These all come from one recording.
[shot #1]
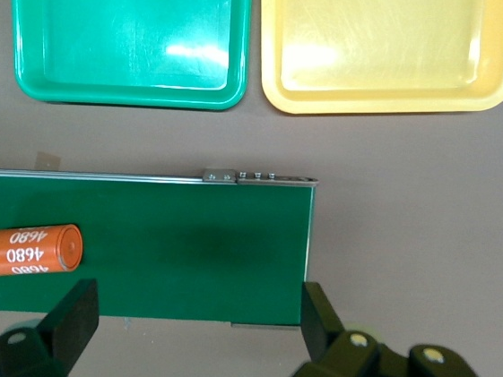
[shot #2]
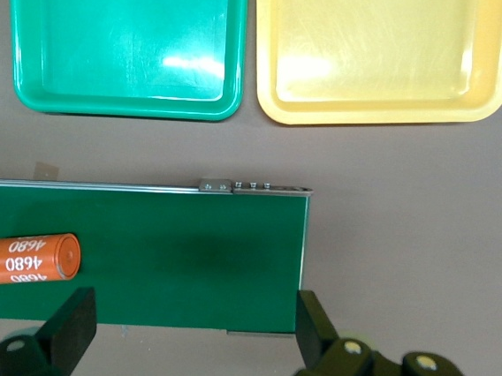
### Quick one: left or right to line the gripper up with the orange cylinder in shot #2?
left

